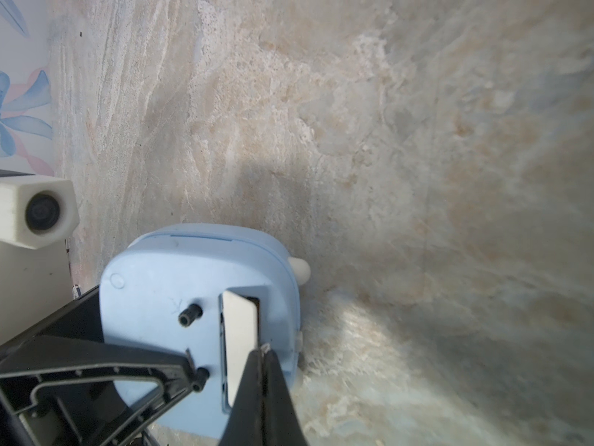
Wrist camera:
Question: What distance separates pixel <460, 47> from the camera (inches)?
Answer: About 3.8 in.

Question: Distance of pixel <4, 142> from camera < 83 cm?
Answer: Yep

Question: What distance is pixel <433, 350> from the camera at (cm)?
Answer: Maybe 10.7 cm.

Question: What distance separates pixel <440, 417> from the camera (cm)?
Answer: The depth is 10.8 cm.

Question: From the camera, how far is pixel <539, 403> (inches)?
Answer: Somewhere near 3.6 in.

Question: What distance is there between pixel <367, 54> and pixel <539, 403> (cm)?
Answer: Roughly 13.4 cm in a straight line.

